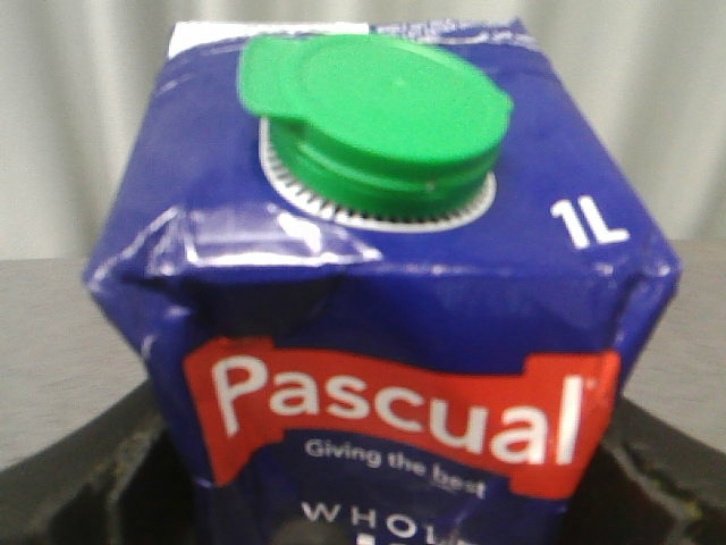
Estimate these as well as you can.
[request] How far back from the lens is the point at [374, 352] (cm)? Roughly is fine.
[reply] 6 cm, roughly.
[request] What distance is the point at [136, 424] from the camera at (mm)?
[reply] About 74 mm from the camera.
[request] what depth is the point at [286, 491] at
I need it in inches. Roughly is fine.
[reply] 3 in or so.
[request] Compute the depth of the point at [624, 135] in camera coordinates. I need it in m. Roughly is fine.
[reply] Approximately 0.56 m.
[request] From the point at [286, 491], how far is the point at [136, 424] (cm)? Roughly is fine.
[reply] roughly 2 cm
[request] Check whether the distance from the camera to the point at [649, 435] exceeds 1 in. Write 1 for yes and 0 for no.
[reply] 1
